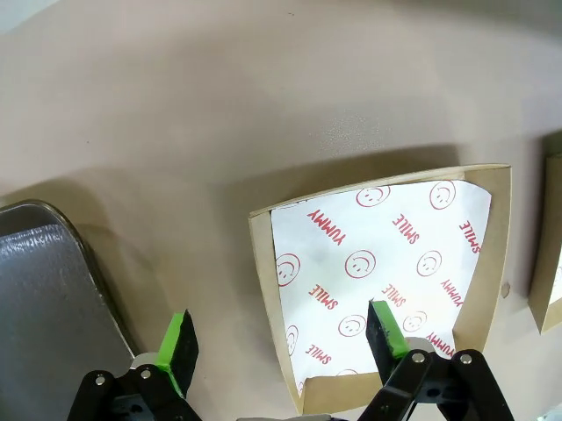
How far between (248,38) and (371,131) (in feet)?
0.246

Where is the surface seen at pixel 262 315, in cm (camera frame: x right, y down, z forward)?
(-1.1, 5.9, 18.0)

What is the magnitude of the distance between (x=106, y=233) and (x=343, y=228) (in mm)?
129

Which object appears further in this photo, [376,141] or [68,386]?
[68,386]

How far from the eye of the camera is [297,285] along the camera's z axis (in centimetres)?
17.2

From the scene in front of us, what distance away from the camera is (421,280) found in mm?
179

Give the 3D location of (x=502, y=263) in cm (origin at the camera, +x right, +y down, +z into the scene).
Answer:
(12.6, 2.8, 14.8)

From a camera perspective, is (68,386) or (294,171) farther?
(68,386)

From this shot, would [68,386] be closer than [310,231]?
No

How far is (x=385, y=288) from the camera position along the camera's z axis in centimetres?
17.8

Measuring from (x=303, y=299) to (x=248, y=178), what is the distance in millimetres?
75

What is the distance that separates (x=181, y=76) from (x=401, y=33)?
111 millimetres

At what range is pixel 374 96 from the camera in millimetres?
144

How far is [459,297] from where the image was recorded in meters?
0.186

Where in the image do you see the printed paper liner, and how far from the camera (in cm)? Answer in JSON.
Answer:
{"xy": [386, 264], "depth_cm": 17.3}

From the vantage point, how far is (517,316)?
0.669 feet

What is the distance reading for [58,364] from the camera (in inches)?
7.16

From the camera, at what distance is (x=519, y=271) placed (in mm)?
188
